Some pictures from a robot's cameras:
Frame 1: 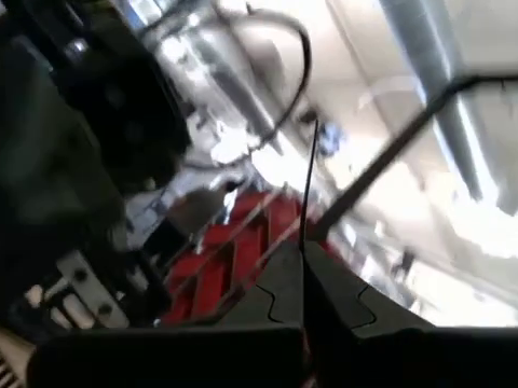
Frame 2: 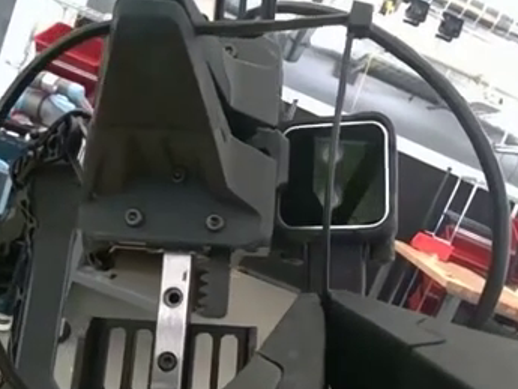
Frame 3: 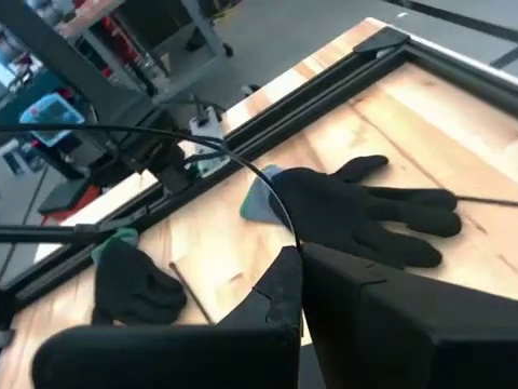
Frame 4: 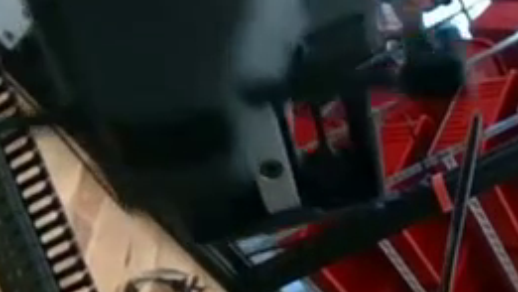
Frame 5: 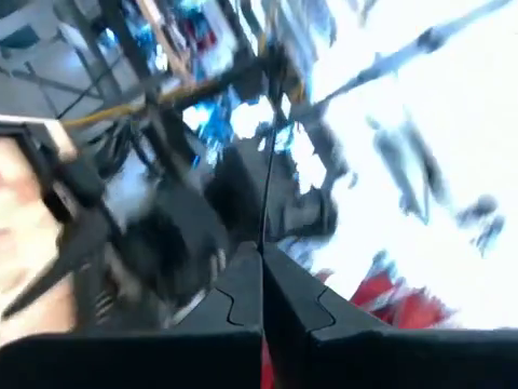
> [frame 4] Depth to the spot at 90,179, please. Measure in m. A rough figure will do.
0.7 m
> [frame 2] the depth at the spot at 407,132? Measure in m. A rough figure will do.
4.7 m
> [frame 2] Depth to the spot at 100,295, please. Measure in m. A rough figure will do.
2.7 m
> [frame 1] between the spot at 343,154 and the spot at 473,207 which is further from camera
the spot at 343,154
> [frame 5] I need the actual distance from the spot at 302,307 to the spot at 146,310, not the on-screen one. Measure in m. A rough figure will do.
0.7 m
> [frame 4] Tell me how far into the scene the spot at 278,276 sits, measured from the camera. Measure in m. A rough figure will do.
0.8 m
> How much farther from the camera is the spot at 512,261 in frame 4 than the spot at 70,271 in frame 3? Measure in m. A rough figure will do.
1.8 m
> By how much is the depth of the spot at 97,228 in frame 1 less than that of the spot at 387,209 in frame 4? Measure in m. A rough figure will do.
0.6 m
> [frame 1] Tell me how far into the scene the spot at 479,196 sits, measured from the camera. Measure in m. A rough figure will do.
2.5 m
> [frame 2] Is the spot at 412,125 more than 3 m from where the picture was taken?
yes
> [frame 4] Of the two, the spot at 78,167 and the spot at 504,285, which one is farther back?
the spot at 504,285
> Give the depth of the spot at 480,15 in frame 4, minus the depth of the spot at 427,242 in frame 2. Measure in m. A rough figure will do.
-0.7 m
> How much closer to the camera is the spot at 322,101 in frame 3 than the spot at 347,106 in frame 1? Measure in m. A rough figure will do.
3.2 m
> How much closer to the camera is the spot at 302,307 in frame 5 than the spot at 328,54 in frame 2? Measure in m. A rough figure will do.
4.6 m
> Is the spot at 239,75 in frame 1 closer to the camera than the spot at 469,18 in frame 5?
no
